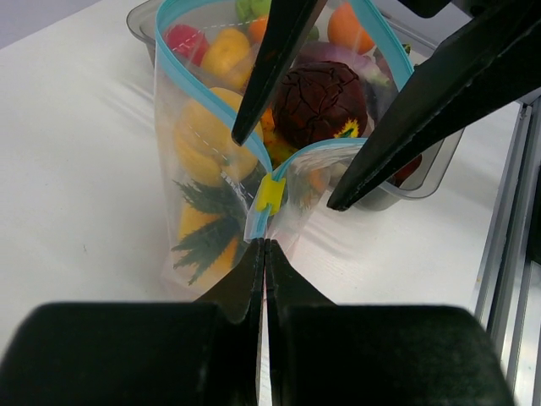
Question: In this image, is the surface at [364, 204] over 89 centimeters away from the camera?
(A) Yes
(B) No
Answer: (B)

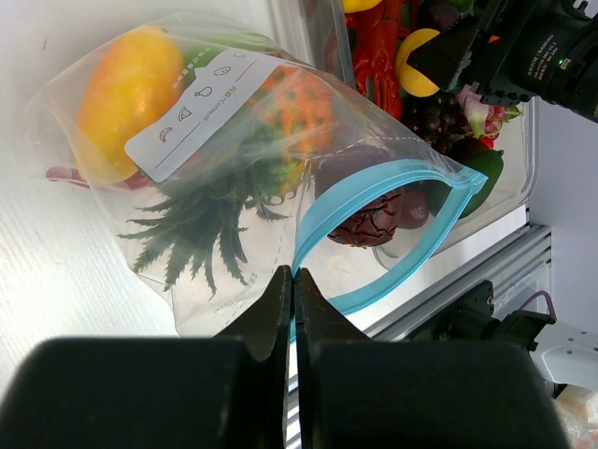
Question: In this image, is the surface at [179, 37] over 60 centimeters away from the camera?
(A) No
(B) Yes
Answer: (A)

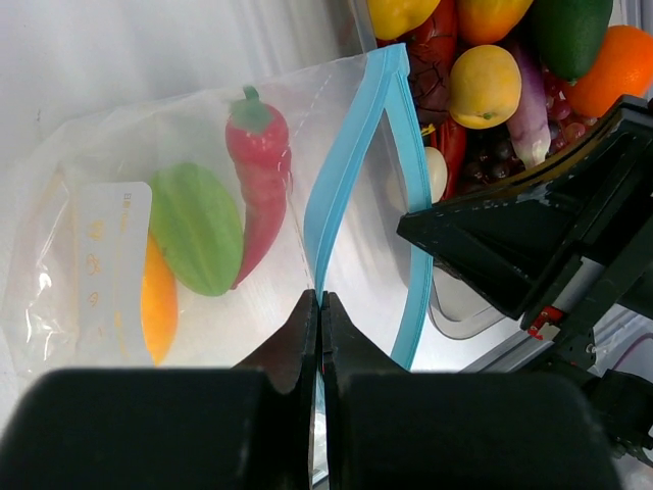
Question: In this image, is the surface at [505, 75] over 50 centimeters away from the camera?
(A) Yes
(B) No
Answer: (B)

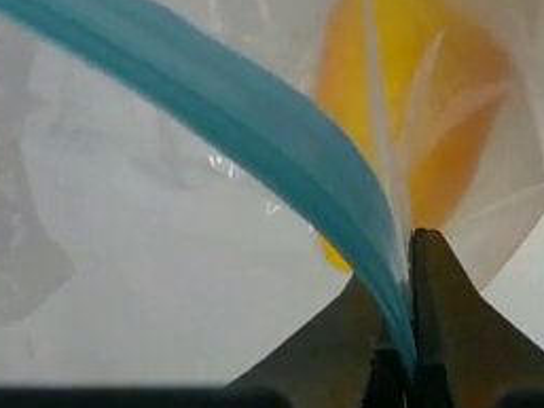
Question: In this image, is the surface at [513, 263] over 20 centimeters away from the camera?
(A) Yes
(B) No
Answer: (A)

